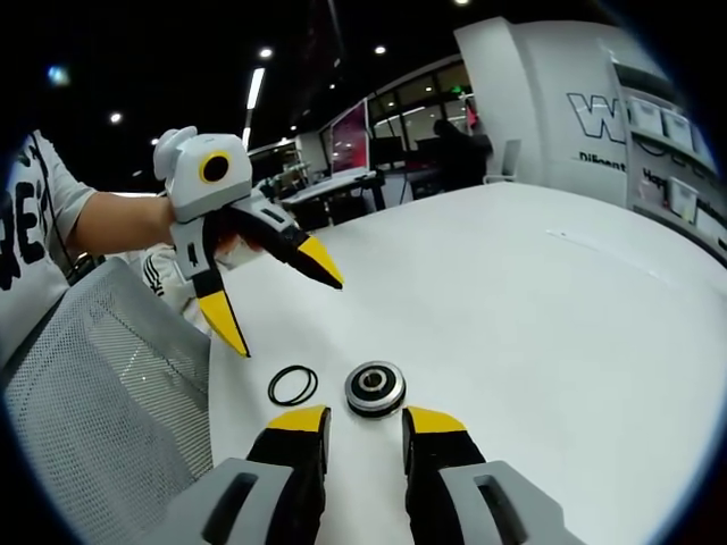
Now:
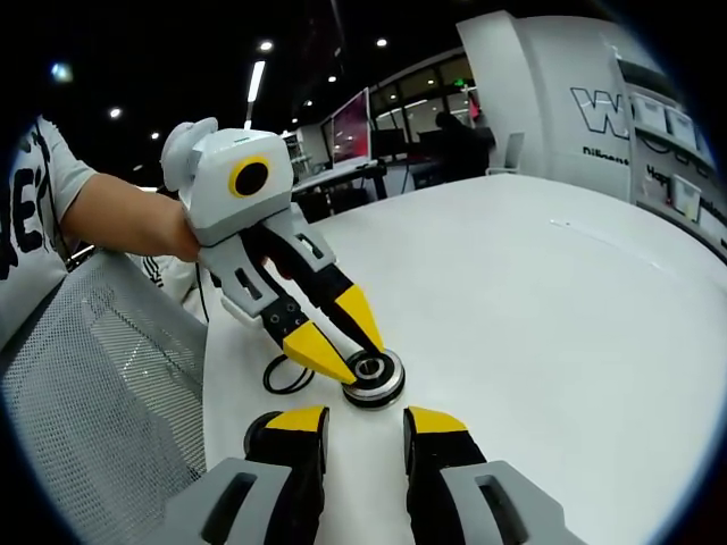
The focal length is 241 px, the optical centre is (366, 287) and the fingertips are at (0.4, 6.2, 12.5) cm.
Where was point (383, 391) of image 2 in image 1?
[385, 402]
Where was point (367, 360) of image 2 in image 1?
[370, 373]
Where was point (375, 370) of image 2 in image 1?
[378, 383]
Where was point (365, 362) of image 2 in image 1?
[368, 375]
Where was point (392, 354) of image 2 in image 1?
[393, 367]
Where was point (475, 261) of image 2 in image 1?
[472, 273]
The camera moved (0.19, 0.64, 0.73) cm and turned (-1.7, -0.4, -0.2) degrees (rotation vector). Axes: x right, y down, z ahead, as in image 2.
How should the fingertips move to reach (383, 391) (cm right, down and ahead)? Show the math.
Same point in image 1: (385, 402)
Lens distortion: small
Corrected for the turn = (385, 402) rotated by (1.7, 0.4, 0.2) degrees = (386, 393)
Parallax in x = 386 - 383 = 3 px, too small to triangulate
Estimated depth ≈ 13.4 cm
Right of the camera ≈ 1.0 cm
Down from the camera ≈ 6.2 cm
From the fingertips = (right, down, depth) - fingertips = (1.0, 6.2, 13.4) - (0.4, 6.2, 12.5) = (0.6, 0.0, 0.9) cm
Between the fingers? maybe
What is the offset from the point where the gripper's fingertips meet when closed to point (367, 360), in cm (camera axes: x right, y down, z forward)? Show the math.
Same point in image 1: (370, 373)
Lens distortion: small
Corrected for the turn = (370, 373) rotated by (1.7, 0.4, 0.2) degrees = (371, 365)
Parallax in y = 365 - 360 = 5 px, too small to triangulate
Estimated depth ≈ 15.4 cm
Right of the camera = (x - centre x) × depth / focal length = (367 - 366) × 15.4 / 241 = 0.1 cm
Down from the camera = (y - centre y) × depth / focal length = (360 - 287) × 15.4 / 241 = 4.7 cm
From the fingertips = (right, down, depth) - fingertips = (0.1, 4.7, 15.4) - (0.4, 6.2, 12.5) = (-0.3, -1.5, 2.9) cm
Between the fingers? no
